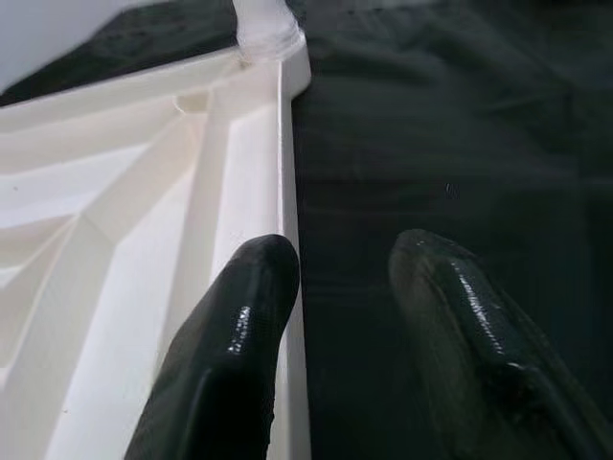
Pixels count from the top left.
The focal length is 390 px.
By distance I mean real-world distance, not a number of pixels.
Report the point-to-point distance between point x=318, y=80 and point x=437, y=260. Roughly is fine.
283 mm

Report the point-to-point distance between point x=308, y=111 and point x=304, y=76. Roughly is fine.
32 mm

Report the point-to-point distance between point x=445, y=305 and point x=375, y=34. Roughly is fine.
351 mm

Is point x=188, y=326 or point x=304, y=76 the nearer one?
point x=188, y=326

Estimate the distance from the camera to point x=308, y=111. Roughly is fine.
294 mm

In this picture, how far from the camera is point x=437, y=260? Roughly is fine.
73 mm

